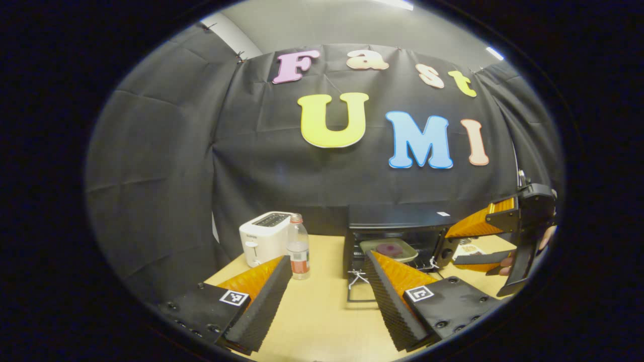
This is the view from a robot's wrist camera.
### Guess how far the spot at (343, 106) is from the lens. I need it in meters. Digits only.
0.722

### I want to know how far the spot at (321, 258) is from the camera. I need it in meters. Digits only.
0.553

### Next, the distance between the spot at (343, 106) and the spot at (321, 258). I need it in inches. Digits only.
31.2

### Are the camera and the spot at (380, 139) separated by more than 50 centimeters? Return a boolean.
True

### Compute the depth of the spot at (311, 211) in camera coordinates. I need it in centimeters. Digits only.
76.5

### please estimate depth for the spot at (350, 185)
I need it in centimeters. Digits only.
72.6

